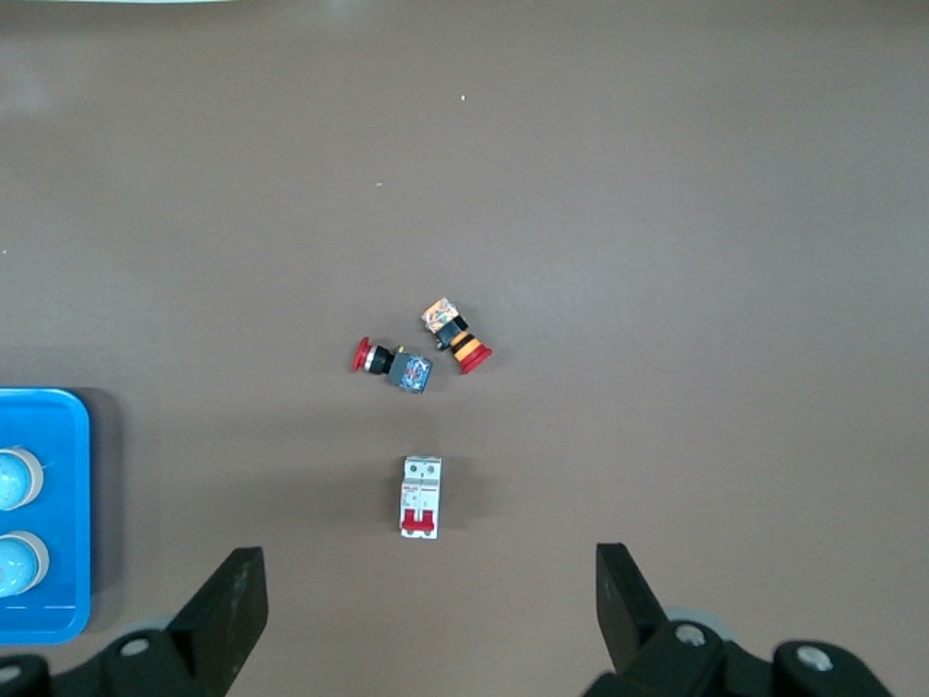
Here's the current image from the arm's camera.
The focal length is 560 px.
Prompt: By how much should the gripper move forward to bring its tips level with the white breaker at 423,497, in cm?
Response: Something like 36.3 cm.

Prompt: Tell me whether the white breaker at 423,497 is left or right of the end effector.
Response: Left, that's it.

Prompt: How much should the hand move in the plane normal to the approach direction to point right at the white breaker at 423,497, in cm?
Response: Go 2.9 cm to the left and 12.3 cm down.

